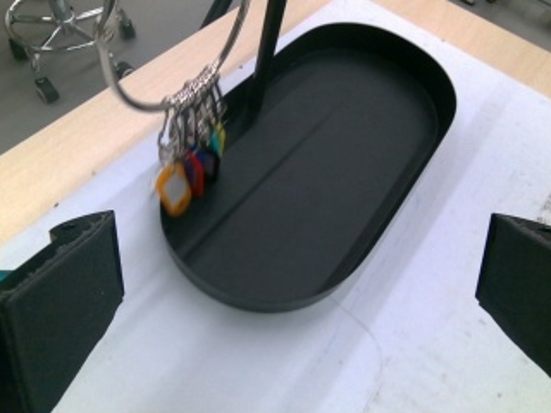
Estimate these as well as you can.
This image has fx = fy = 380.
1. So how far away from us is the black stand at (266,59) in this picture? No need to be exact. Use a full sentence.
Measured from the camera, the black stand at (266,59) is 27cm away.
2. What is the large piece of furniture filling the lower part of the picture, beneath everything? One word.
Table
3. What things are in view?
A black oval tray with a post, a metal ring holding clips and colorful key tags, a table, chair bases with wheels, and two dark gripper fingers.
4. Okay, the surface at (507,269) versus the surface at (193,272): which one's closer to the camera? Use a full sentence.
In this photo, of the surface at (507,269) and the surface at (193,272), the one closer to the camera is the surface at (507,269).
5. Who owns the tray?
Can't tell from the photo.
